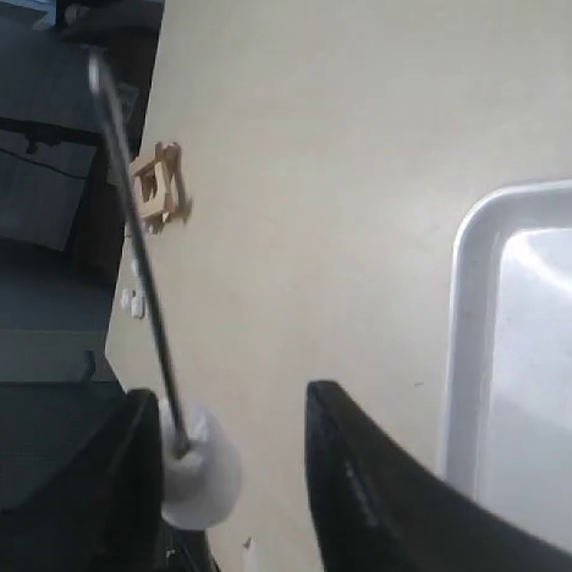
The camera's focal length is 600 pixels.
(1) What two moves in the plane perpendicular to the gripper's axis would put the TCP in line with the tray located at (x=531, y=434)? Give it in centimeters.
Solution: 12.4 right; 7.7 down
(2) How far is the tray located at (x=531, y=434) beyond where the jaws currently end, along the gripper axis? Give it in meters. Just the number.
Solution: 0.106
